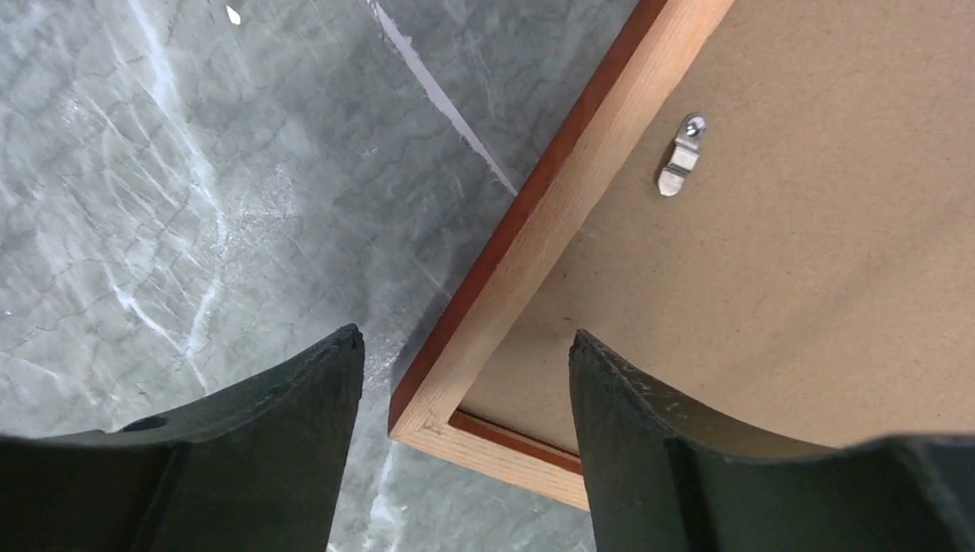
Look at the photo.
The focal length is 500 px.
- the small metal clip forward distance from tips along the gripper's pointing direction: 3.7 centimetres
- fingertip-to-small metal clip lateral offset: right by 6.2 centimetres
